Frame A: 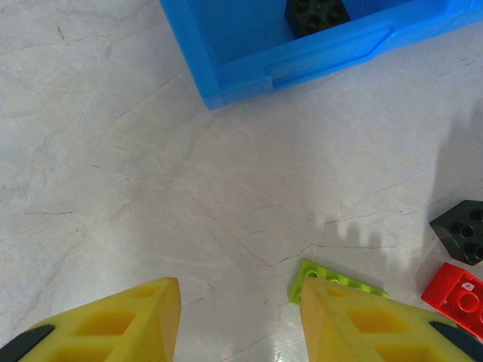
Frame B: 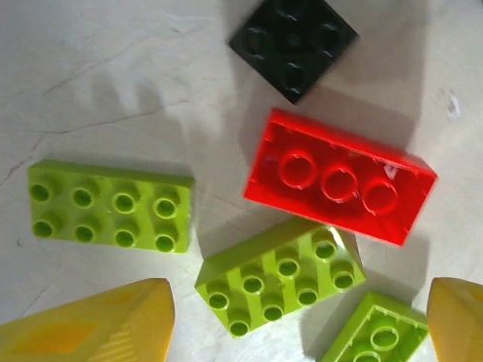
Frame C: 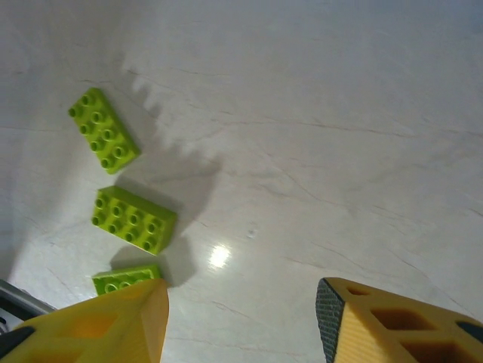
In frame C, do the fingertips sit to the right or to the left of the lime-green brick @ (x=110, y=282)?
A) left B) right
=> B
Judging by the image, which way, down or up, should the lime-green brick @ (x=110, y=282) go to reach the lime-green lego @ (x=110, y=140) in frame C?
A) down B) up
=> B
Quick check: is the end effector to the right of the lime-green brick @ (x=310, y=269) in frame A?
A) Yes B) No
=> B
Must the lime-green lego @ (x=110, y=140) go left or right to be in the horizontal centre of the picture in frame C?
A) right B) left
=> A
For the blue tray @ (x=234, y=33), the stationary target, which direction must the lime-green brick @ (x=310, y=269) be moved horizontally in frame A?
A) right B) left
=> B
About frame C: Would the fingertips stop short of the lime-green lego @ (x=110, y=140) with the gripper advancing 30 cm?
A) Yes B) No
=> B
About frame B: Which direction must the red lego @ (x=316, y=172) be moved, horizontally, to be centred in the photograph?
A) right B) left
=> B
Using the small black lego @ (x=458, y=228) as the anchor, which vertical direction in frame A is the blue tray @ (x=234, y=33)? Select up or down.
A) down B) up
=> B
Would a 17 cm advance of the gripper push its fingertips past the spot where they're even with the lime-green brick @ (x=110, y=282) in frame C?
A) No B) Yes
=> B
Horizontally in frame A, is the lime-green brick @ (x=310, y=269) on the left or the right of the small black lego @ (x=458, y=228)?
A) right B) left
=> B
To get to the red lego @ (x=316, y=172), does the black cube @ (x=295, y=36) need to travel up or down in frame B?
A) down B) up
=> A
